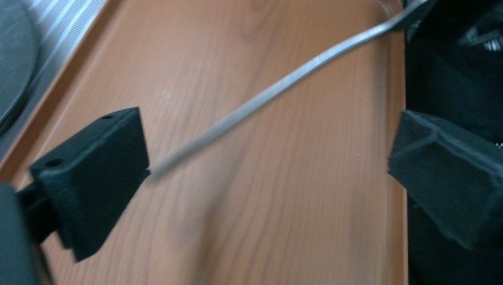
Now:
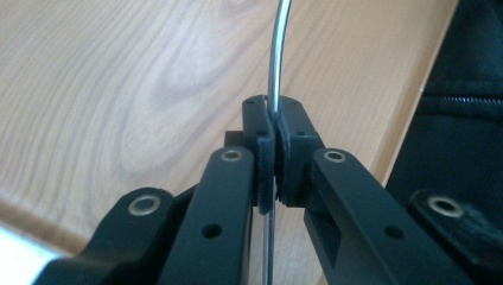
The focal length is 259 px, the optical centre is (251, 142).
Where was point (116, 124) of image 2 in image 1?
[142, 274]
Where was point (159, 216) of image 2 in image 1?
on the gripper
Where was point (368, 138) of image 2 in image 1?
[375, 209]
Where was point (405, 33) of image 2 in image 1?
[372, 102]
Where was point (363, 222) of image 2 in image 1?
on the gripper
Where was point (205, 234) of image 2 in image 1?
on the gripper
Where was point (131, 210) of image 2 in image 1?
on the gripper
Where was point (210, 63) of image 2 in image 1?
[212, 188]
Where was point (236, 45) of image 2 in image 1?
[230, 164]
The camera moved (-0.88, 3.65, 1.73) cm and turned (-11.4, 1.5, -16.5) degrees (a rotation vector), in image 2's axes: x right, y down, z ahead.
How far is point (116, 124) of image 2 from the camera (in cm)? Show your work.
In image 1: (142, 274)
Lens distortion: small
Corrected for the turn = (142, 274) rotated by (11.4, -1.5, 16.5) degrees = (117, 182)
Shift in y = 182 - 124 = 58 px
Pixels from centre = 182 - 142 = 40 px
Depth = (focal length * move down - pixels from centre * move ahead) / shift = (259 * 3.65 - 40 * 1.73) / 58 = (945.35 - 69.2) / 58 = 876.15 / 58 = 15.1 cm
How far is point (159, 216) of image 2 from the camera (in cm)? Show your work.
In image 1: it moves with the camera, so can't triangulate
Depth by eye ≈ 6.0 cm
